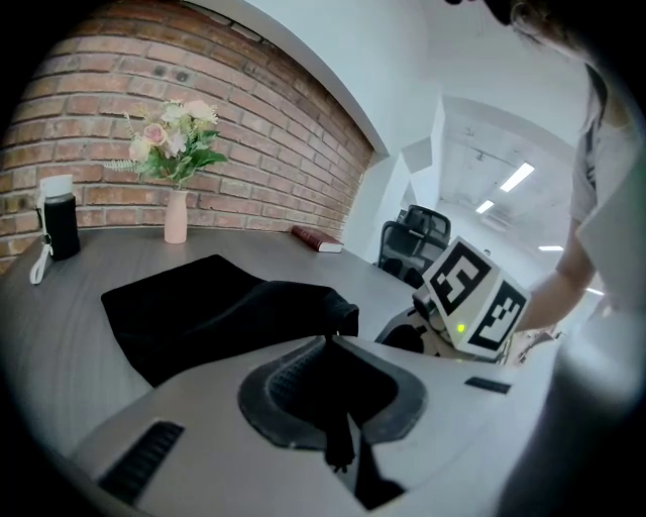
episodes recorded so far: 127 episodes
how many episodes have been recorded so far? 127 episodes
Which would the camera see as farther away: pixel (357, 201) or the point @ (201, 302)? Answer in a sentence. In this photo, of pixel (357, 201) and the point @ (201, 302), the more distant one is pixel (357, 201).
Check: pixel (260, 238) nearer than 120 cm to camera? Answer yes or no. yes
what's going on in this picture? a gripper's wrist camera looks over a grey table with a black cloth item and a few other things on it, next to a brick wall, with a person off to the right.
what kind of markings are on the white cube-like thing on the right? black and white square marker patterns
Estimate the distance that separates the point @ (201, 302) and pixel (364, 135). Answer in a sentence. Pixel (364, 135) lies at a distance from the point @ (201, 302) of about 113.4 cm.
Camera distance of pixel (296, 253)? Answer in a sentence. Seen from the camera, pixel (296, 253) lies at a depth of 51.5 cm.
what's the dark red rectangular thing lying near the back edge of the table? it looks like a hardcover book.
